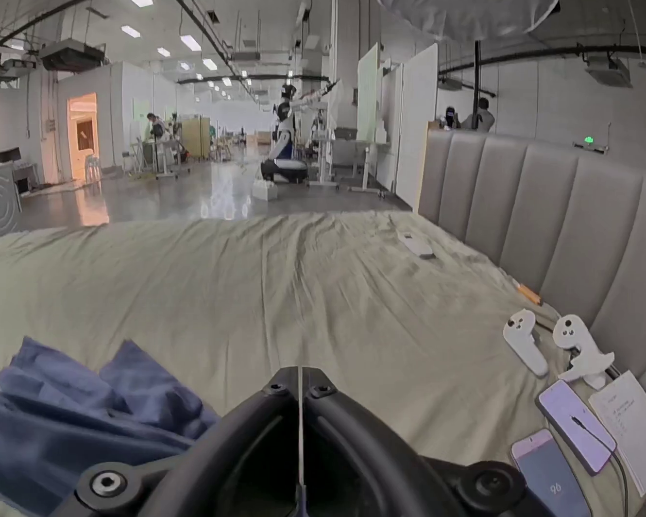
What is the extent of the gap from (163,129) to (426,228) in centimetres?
612.4

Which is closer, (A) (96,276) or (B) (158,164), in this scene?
(A) (96,276)

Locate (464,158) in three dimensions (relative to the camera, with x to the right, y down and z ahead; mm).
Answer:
(451, -311, 765)

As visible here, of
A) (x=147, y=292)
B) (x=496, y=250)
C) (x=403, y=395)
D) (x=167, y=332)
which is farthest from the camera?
(x=496, y=250)

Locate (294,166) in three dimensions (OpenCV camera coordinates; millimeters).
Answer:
(-421, -1376, 3957)

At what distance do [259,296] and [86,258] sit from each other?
1.814ft

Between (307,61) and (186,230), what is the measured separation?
7.423 metres

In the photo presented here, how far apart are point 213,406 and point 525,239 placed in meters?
0.723

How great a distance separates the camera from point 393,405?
0.310 metres

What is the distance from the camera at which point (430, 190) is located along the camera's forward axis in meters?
0.972

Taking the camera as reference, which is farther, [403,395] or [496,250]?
[496,250]

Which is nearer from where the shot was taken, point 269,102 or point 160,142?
point 160,142

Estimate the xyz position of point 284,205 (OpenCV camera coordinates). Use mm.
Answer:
(-422, -581, 2979)

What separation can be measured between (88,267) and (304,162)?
384.4 cm

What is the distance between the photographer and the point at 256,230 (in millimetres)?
839

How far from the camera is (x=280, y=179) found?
13.311 ft

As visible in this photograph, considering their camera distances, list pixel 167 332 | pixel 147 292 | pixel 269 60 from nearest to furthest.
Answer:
pixel 167 332
pixel 147 292
pixel 269 60

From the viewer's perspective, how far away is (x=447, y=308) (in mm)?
502

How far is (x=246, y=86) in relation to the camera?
20.198 feet

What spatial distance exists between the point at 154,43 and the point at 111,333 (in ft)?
28.102

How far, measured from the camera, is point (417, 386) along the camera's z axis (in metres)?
0.337

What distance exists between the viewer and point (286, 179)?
4.022 meters

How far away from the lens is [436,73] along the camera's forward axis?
2037 mm
